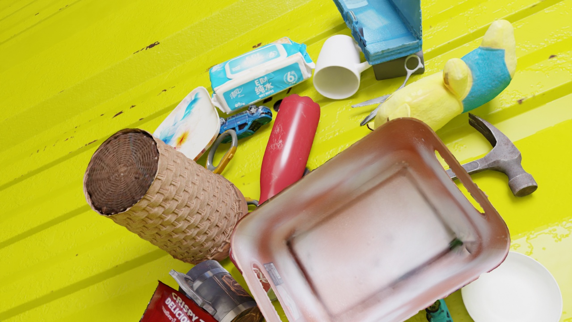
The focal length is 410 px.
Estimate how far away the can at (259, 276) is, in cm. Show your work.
Opposite edges: (229, 253), (276, 297)
True size ≈ 9.6 cm
Size in pixels = √((276 - 229)² + (297 - 253)²) = 64 px
Distance from the camera = focal length · true size / size in pixels = 410 · 9.6 / 64 = 61.5 cm
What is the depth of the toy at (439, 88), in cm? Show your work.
Opposite edges: (369, 128), (512, 26)
True size ≈ 25.3 cm
Size in pixels = √((512 - 369)² + (128 - 26)²) = 176 px
Distance from the camera = focal length · true size / size in pixels = 410 · 25.3 / 176 = 58.9 cm
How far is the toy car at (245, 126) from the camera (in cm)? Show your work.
Opposite edges: (219, 133), (271, 111)
True size ≈ 10.6 cm
Size in pixels = √((271 - 219)² + (133 - 111)²) = 56 px
Distance from the camera = focal length · true size / size in pixels = 410 · 10.6 / 56 = 77.6 cm
